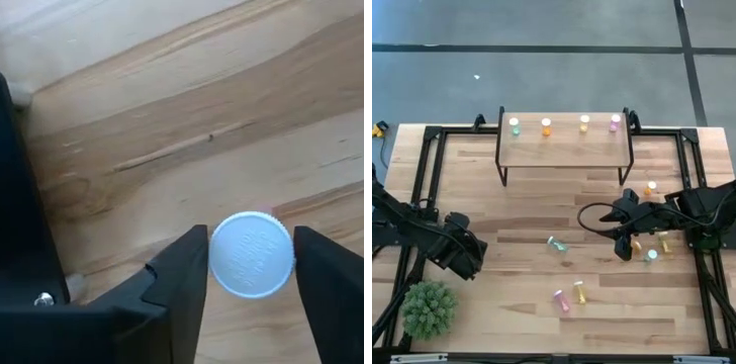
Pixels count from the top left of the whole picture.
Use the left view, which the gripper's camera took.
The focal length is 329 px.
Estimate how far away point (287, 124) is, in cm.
15.4
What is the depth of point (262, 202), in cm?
15.7
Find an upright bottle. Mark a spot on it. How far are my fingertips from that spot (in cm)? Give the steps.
Where the fingertips would meet: pixel (256, 241), depth ≈ 11.0 cm
Upright bottle: pixel (251, 255), depth ≈ 10.0 cm
Ahead = object depth - fingertip depth = 10.0 - 11.0 = -1.0 cm
Right of the fingertips ≈ -0.3 cm
Down from the fingertips ≈ 0.3 cm
Straight-line distance = √(ahead² + right² + down²) = √((-1.0)² + (-0.3)² + 0.3²) = 1.1 cm
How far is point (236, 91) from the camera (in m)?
0.156
